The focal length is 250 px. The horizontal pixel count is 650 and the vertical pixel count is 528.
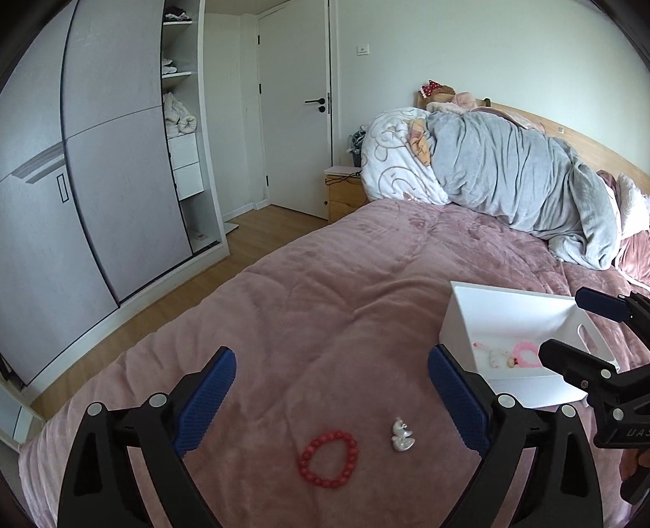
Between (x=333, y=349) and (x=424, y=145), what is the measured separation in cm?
76.6

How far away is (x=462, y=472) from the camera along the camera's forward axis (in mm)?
185

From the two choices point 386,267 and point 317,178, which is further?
point 317,178

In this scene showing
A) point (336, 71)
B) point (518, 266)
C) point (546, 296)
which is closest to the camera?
point (546, 296)

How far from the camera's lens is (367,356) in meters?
0.33

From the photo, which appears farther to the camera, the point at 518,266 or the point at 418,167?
the point at 418,167

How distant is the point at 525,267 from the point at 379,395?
59.8 cm

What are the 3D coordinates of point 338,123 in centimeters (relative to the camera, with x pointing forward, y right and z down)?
(168.8, 9.7, -104.9)

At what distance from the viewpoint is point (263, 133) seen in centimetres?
214.8

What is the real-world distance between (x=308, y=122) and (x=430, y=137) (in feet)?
4.30

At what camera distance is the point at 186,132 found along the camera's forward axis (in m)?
1.21

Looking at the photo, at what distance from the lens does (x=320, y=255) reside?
1.655 ft

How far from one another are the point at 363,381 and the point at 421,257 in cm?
35.9

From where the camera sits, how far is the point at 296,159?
2.06 m

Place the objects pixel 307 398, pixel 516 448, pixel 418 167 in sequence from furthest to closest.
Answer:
pixel 418 167 > pixel 307 398 > pixel 516 448

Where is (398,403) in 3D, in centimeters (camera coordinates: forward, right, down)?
(27.5, 9.2, 17.3)

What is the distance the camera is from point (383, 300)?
434mm

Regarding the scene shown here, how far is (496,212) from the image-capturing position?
2.556ft

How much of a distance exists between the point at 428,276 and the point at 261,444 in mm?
437

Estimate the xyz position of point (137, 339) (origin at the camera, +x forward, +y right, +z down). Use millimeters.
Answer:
(1042, -1006, 386)

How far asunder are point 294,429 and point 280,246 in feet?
5.31

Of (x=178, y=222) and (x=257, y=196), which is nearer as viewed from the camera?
(x=178, y=222)

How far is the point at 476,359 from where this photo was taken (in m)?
0.22
